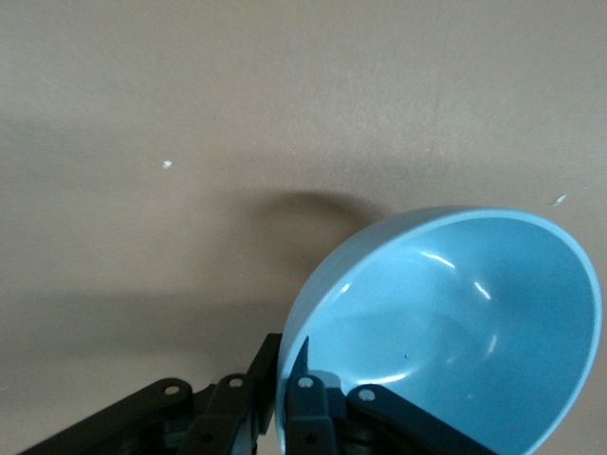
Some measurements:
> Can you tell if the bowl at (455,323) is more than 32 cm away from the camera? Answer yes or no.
No.
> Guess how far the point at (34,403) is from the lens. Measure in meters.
0.180 m from the camera.
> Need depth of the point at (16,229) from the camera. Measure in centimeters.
I'd estimate 15.9 cm.
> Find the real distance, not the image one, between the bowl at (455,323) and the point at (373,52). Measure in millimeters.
137 mm
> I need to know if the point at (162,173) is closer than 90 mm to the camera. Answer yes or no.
No.
